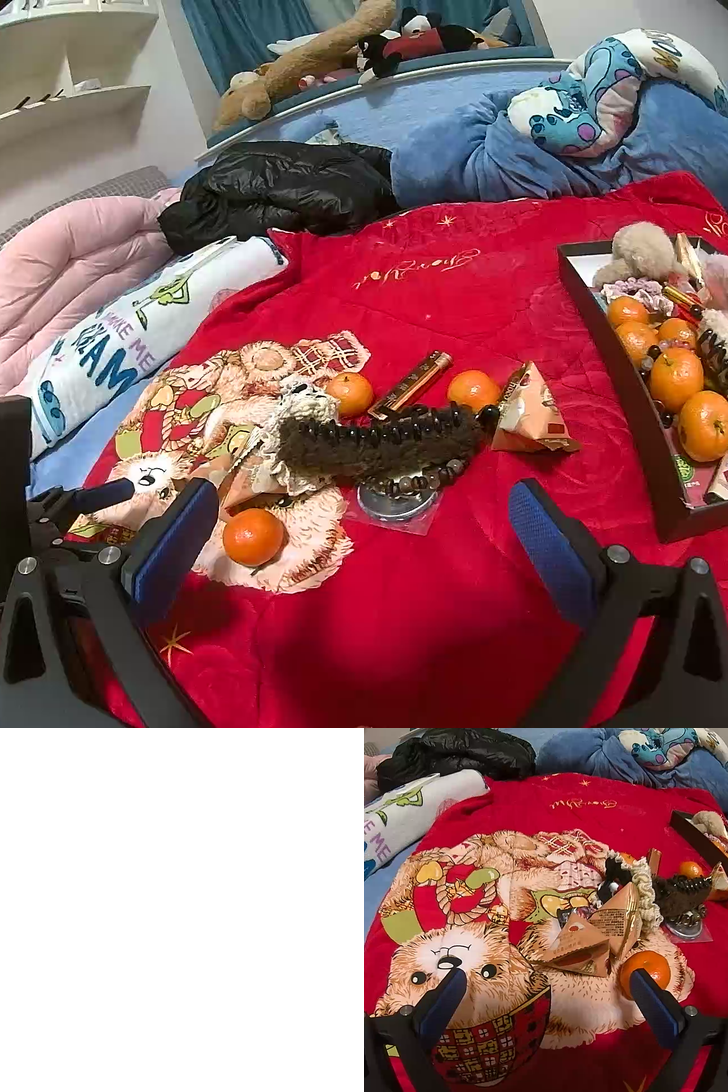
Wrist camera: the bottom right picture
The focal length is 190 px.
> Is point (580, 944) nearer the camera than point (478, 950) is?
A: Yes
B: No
A
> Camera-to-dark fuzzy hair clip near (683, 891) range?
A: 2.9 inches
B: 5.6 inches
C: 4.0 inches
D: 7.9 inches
B
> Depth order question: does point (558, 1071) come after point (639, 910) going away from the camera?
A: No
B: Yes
A
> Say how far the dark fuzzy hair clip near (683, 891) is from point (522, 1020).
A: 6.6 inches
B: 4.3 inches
A
